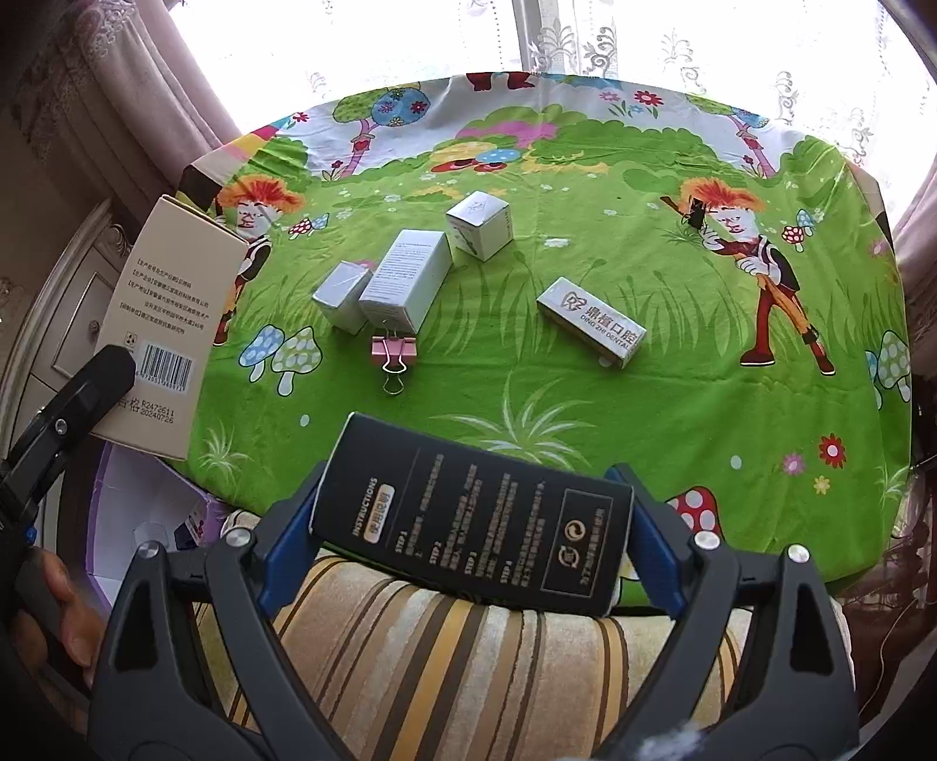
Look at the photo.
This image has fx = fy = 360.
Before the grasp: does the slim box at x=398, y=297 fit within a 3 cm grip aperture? no
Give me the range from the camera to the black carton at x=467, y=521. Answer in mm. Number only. 83
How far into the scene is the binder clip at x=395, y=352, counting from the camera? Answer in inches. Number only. 9.9
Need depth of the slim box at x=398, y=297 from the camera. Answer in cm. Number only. 25.7
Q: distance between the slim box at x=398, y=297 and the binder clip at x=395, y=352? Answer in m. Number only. 0.041
